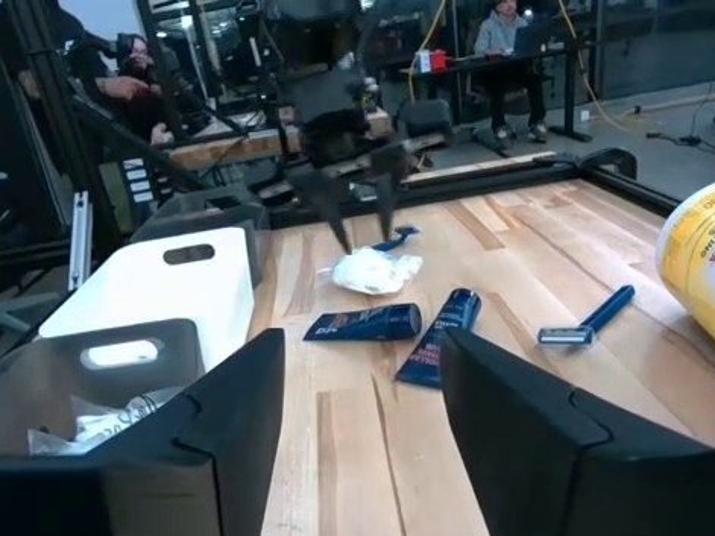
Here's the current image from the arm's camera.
**Question:** Tell me the distance from the viewpoint to the white crinkly packet. (Unit: millimetres)
**Answer:** Relative to the camera, the white crinkly packet sits at a depth of 510 millimeters.

